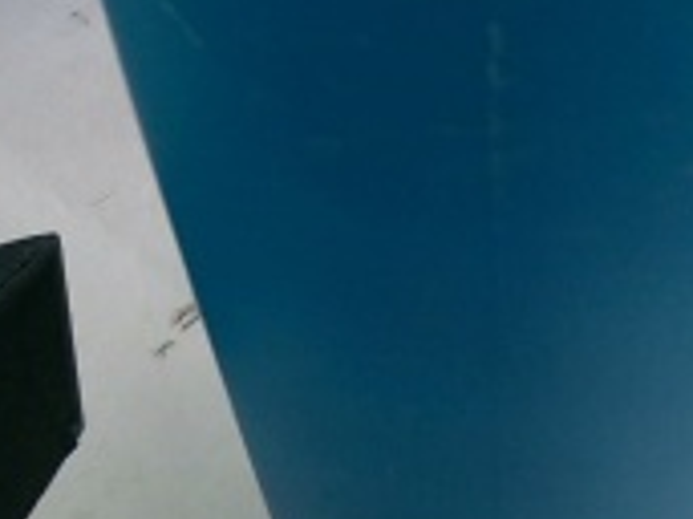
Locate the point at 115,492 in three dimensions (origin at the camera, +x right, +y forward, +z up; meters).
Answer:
(-0.042, 0.168, -0.043)

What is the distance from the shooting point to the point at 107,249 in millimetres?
213

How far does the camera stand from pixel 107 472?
171 millimetres

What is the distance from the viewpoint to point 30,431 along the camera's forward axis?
3.37 inches

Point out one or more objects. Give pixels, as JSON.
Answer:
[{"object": "bottle", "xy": [492, 172]}]

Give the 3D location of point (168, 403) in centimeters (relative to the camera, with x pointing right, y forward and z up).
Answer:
(-3.5, 18.1, -2.8)

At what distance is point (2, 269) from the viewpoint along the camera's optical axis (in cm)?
8.5

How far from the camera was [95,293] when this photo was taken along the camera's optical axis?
0.204 meters

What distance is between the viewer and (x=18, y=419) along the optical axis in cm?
8.3

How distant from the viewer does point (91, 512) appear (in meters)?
0.166

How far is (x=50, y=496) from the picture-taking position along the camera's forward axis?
0.555 feet
